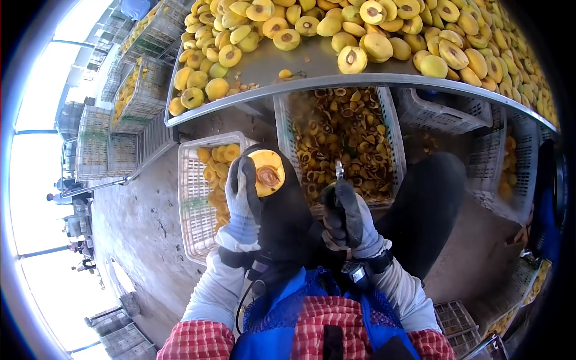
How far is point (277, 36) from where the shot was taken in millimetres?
354

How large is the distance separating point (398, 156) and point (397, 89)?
343 millimetres

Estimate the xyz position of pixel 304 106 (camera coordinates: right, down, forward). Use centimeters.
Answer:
(6.3, -27.5, 59.4)

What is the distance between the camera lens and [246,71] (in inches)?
17.15

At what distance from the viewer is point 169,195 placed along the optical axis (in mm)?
1156

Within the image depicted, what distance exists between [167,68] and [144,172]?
0.968 meters

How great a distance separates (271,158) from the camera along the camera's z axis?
285mm

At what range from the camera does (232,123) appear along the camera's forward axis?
915mm

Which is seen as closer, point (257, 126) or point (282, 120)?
point (282, 120)

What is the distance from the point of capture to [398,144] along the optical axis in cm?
41.8

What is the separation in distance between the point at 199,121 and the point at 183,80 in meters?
0.582

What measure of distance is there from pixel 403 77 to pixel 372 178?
35.9 cm

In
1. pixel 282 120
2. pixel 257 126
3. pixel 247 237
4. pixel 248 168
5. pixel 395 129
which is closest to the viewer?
pixel 248 168

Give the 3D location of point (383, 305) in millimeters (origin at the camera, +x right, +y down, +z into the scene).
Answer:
(149, 184, 210)

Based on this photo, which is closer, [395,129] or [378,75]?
[378,75]

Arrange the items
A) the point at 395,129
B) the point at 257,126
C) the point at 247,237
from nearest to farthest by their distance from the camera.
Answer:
the point at 247,237 → the point at 395,129 → the point at 257,126

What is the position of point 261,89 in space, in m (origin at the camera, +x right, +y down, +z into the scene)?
(-0.053, -0.205, 0.350)

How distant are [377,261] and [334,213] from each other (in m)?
0.113

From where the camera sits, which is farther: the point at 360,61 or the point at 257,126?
the point at 257,126

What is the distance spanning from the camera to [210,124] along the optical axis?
0.964m

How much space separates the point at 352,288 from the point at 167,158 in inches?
55.36

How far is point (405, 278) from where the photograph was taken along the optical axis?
254 mm

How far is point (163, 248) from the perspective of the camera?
1.254m
